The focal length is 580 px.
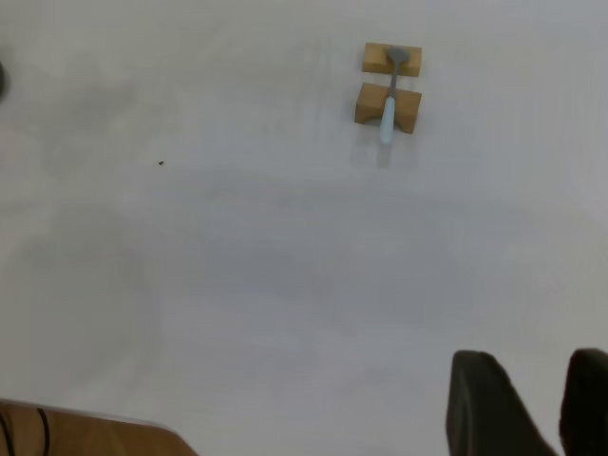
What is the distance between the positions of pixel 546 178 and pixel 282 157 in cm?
25.3

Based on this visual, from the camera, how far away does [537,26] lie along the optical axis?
653 mm

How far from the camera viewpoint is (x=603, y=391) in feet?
0.37

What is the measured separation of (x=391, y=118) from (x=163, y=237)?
0.24 meters

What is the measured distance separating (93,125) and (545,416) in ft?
1.60

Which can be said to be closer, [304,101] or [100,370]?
[100,370]

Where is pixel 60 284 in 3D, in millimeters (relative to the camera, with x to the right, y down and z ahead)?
(-206, 44, 503)

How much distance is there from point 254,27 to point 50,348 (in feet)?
1.32

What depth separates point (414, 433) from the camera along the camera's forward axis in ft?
1.44

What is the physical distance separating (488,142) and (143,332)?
372 mm

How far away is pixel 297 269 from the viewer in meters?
0.51

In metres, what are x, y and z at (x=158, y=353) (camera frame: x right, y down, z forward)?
(-0.115, 0.098, 0.472)

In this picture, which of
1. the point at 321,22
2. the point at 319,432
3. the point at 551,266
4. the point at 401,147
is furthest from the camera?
the point at 321,22

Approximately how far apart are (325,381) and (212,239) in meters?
0.16

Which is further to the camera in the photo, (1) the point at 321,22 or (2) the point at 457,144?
(1) the point at 321,22

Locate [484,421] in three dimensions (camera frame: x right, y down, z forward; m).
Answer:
(0.030, 0.030, 0.094)

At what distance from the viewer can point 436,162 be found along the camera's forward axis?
1.847ft

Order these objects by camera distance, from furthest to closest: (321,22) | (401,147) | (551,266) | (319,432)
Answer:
1. (321,22)
2. (401,147)
3. (551,266)
4. (319,432)

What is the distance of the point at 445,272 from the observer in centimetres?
50.6

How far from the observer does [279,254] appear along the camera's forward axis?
51.5 cm

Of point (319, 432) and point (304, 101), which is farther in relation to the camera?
point (304, 101)

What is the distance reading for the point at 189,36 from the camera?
0.65m

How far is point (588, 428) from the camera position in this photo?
0.12 metres
